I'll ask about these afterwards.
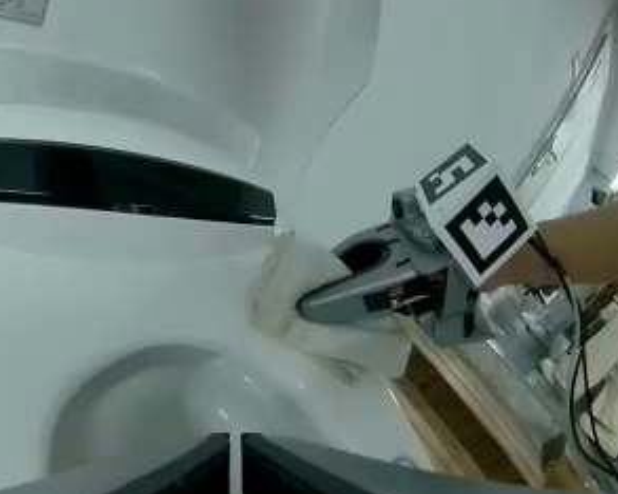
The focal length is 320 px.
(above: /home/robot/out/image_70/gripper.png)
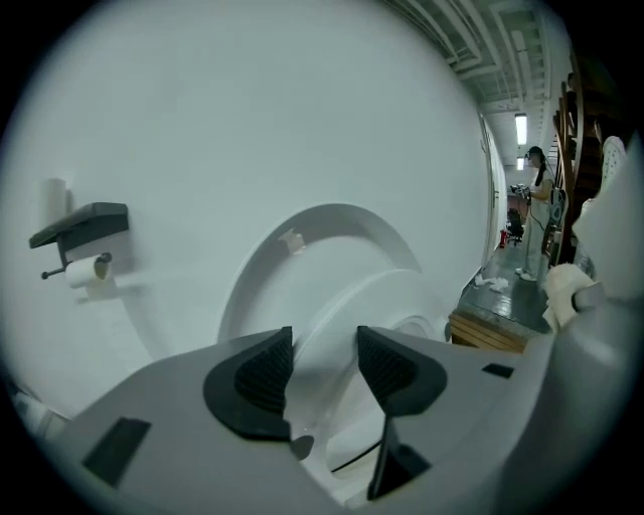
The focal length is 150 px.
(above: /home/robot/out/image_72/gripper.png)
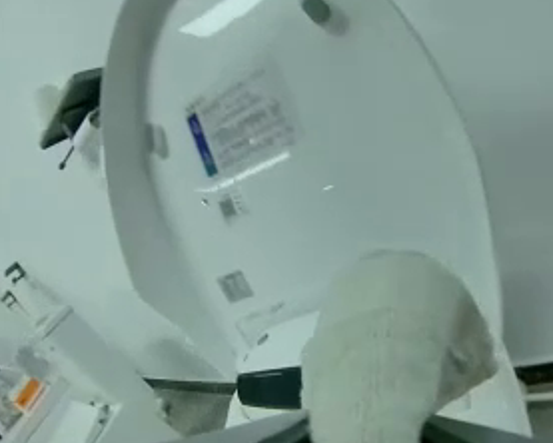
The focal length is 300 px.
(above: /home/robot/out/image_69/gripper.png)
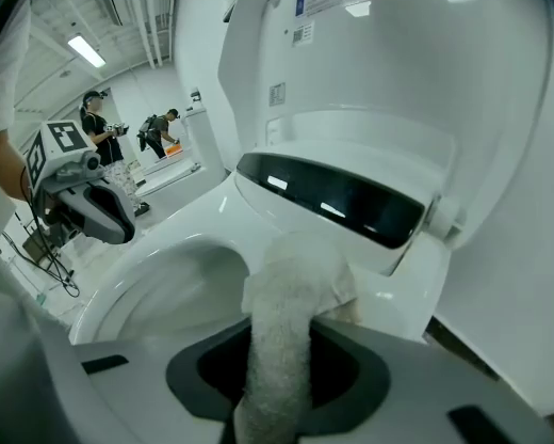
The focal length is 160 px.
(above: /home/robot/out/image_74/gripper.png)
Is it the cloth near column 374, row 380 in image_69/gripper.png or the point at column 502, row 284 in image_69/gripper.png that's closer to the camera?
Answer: the cloth near column 374, row 380 in image_69/gripper.png
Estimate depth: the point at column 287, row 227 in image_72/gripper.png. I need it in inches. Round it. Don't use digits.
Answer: six inches
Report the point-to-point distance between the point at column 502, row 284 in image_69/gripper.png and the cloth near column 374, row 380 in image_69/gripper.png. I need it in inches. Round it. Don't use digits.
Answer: twenty-two inches
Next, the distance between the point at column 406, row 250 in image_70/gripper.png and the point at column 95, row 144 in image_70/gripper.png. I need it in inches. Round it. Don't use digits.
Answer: ten inches
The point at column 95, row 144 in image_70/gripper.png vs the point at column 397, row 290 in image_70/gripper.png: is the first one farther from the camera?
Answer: no
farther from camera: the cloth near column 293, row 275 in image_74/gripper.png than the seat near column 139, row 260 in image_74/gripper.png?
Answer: no
